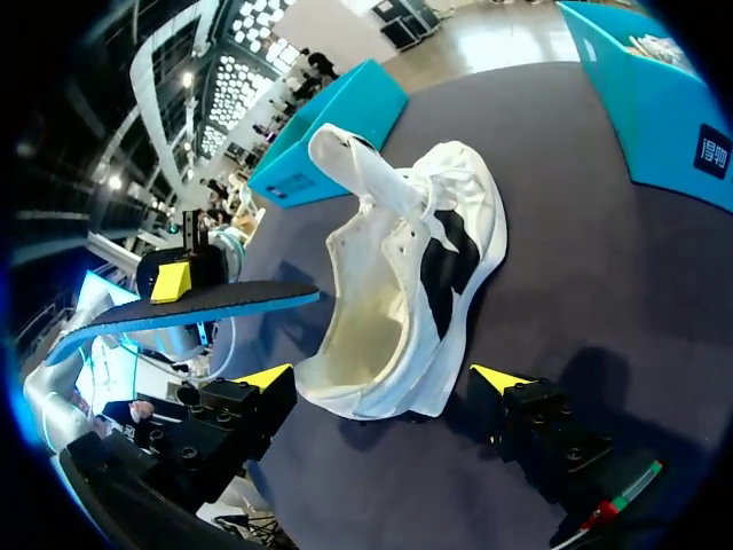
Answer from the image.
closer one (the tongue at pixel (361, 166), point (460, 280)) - The tongue at pixel (361, 166)
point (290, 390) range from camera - 9.9 cm
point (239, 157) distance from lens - 537.2 cm
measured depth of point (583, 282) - 14.8 cm
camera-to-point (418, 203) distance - 15.8 cm
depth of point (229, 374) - 54.3 cm
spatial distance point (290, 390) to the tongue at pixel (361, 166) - 11.6 cm
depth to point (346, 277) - 18.5 cm
